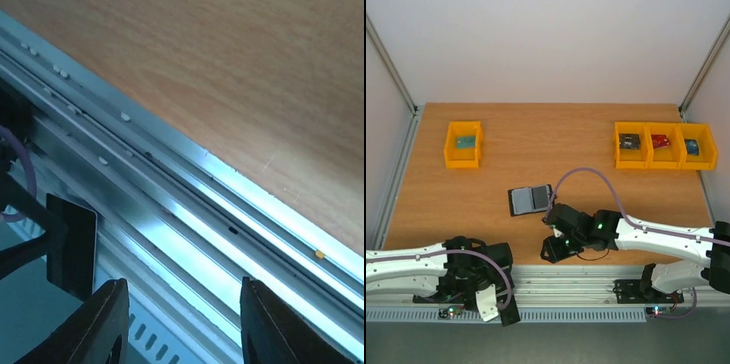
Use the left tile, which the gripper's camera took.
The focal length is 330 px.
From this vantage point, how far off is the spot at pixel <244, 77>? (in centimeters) approx. 18.1 cm
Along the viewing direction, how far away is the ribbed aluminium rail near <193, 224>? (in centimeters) approx. 21.6 cm
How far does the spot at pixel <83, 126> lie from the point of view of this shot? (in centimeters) approx. 24.9 cm
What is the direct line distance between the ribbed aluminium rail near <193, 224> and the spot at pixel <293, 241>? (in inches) approx. 2.4 in
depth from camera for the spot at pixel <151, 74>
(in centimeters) approx. 21.0 cm
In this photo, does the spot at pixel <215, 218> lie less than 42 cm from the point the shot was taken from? yes
